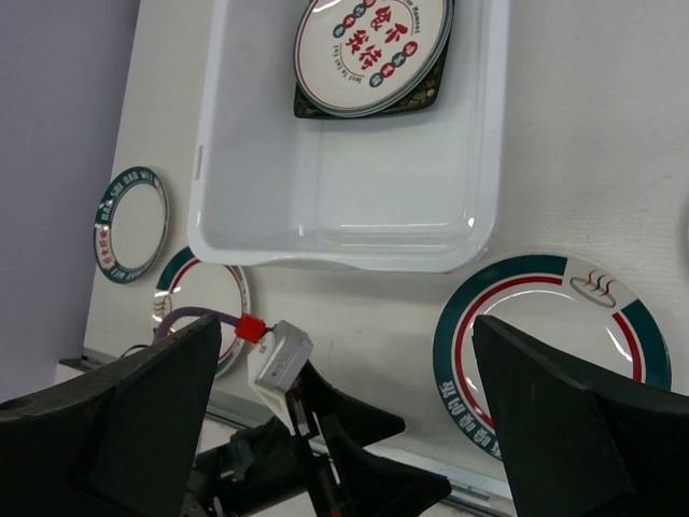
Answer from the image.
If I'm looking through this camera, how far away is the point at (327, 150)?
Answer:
54.2 centimetres
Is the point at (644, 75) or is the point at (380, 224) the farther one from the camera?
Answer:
The point at (380, 224)
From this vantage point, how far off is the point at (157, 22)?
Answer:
76.5 centimetres
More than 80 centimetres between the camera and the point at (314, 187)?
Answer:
No
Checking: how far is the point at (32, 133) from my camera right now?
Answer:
69.7 centimetres
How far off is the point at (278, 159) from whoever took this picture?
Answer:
53.3 centimetres
